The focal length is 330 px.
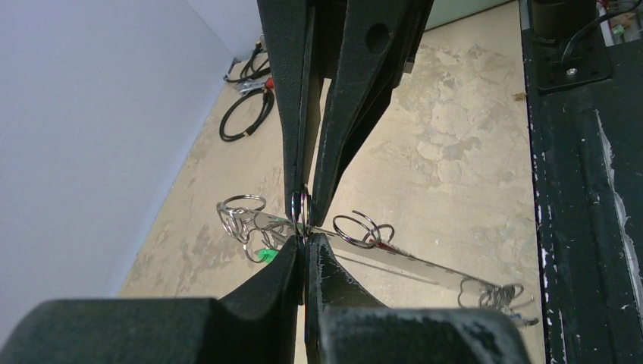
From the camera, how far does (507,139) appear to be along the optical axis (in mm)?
388

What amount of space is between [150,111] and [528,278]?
79.5cm

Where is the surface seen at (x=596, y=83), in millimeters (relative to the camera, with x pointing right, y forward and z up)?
(301, 359, 114)

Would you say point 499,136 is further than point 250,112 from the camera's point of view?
No

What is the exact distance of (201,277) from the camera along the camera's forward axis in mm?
535

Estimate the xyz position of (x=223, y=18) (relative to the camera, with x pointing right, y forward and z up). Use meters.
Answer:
(-0.282, 0.880, 0.453)

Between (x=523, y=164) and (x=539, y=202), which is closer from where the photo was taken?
(x=539, y=202)

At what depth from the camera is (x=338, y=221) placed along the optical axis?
451mm

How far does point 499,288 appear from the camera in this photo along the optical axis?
309mm

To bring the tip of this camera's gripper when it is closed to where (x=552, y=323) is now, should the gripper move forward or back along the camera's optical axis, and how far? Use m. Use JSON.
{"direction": "forward", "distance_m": 0.128}

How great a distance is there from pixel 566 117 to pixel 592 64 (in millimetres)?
73

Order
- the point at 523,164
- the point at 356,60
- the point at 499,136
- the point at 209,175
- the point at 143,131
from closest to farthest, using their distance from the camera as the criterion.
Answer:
1. the point at 356,60
2. the point at 523,164
3. the point at 499,136
4. the point at 209,175
5. the point at 143,131

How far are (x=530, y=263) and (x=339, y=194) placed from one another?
25.1 centimetres

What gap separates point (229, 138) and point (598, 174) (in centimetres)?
63.4

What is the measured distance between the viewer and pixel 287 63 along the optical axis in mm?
114

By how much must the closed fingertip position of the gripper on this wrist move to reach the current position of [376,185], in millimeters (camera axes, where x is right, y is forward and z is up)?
(77, 302, 24)

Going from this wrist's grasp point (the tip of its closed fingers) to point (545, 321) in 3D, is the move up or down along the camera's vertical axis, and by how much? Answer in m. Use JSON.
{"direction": "down", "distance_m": 0.095}

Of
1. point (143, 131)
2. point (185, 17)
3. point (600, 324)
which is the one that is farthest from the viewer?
point (185, 17)

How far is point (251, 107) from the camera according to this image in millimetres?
750

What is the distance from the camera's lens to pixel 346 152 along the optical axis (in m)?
0.15

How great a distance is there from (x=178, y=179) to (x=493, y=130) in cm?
65.3

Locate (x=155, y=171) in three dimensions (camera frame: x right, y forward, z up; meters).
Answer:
(-0.399, 0.756, 0.033)

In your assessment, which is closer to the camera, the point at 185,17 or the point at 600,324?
the point at 600,324

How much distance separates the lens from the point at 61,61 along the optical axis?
2.018ft

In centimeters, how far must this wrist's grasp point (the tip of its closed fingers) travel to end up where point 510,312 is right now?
25.0

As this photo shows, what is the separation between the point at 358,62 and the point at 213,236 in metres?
0.53

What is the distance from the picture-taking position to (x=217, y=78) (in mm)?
927
